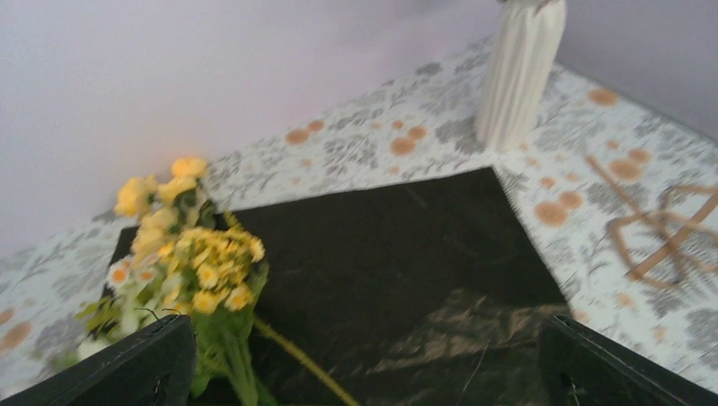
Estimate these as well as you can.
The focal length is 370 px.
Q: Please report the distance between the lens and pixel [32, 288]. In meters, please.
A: Around 0.482 meters.
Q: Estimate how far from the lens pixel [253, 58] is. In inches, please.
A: It's roughly 21.0 inches from the lens.
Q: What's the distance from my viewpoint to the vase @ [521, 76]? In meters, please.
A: About 0.465 meters from the camera.
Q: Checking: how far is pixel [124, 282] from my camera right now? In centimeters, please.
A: I'd estimate 32.5 centimeters.
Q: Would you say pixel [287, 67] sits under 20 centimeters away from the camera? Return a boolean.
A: false
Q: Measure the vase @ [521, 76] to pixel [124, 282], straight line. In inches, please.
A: Looks like 19.5 inches.
